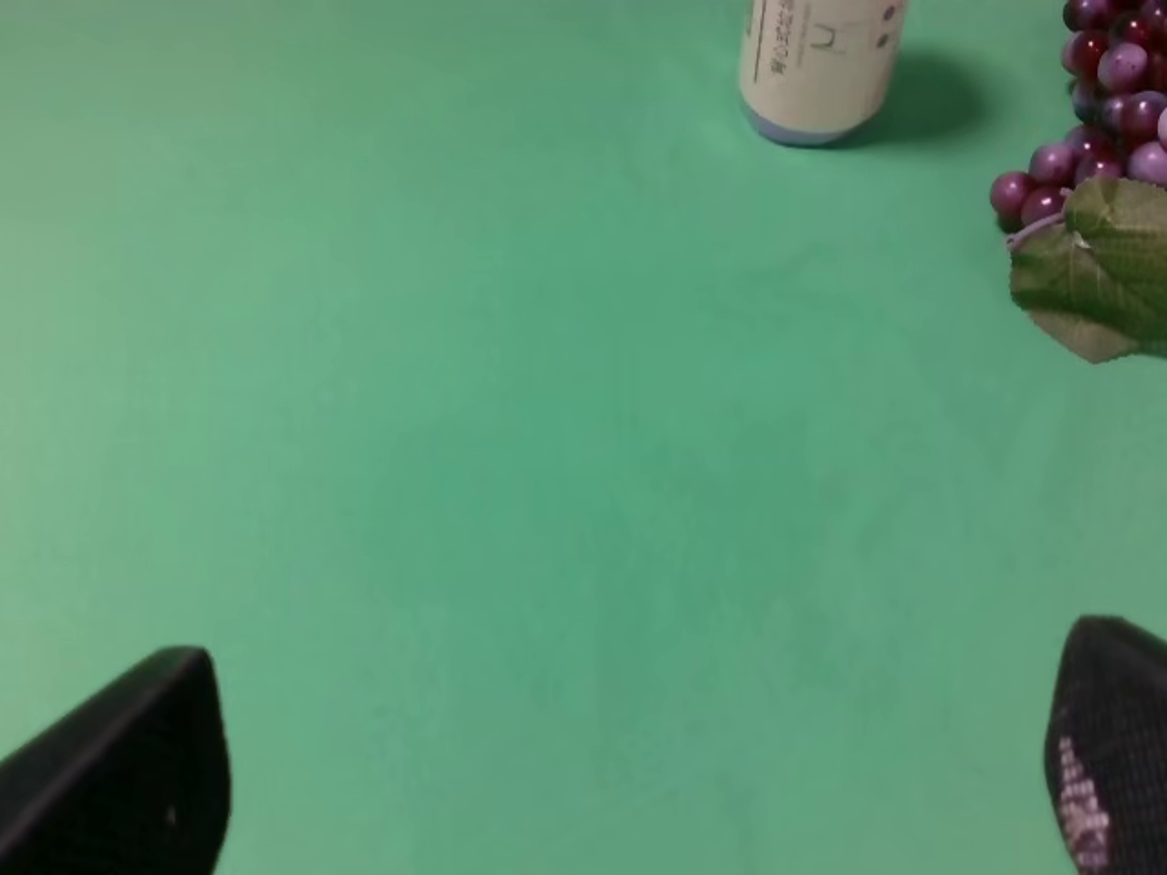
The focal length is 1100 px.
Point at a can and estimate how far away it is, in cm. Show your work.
Location: (821, 62)
Endpoints: (739, 72), (890, 72)
Apparent size = 890 - 739 = 151 px
Actual size ≈ 5.9 cm
Depth = focal length × actual size / apparent size = 1100 × 5.9 / 151 = 43.0 cm
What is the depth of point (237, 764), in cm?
32.9
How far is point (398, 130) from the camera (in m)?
0.472
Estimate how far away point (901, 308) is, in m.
0.415
